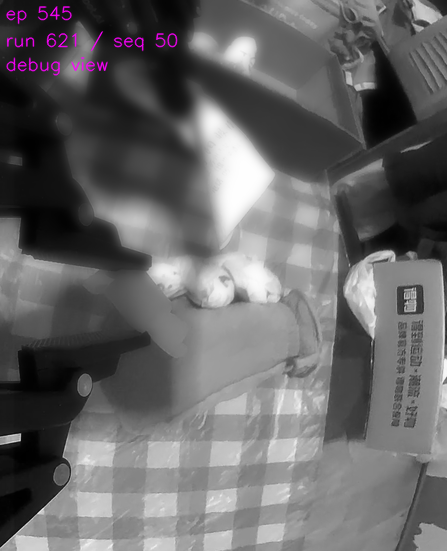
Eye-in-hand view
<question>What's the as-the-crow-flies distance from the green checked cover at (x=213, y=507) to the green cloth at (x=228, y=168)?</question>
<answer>32.8 centimetres</answer>
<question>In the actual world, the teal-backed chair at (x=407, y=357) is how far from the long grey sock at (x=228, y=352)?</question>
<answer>36.2 centimetres</answer>
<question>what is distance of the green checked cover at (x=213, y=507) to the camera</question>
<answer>25.6 centimetres</answer>
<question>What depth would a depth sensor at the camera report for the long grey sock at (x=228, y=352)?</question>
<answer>26.8 centimetres</answer>
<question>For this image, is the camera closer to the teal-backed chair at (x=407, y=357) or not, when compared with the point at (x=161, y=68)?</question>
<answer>nope</answer>
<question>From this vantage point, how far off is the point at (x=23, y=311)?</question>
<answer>21.3 centimetres</answer>
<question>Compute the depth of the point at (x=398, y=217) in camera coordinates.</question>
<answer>57.1 centimetres</answer>
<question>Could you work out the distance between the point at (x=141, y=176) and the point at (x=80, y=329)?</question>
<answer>16.2 centimetres</answer>
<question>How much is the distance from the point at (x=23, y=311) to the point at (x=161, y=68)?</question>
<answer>21.3 centimetres</answer>
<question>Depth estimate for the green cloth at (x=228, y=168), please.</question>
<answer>15.0 centimetres</answer>
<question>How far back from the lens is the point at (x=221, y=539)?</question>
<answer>24.5 centimetres</answer>
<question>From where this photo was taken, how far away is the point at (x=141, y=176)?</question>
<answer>28.6 centimetres</answer>
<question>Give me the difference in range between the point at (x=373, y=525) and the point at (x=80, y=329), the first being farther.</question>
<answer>60.1 centimetres</answer>
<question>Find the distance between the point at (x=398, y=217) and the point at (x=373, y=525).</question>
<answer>127.7 centimetres</answer>
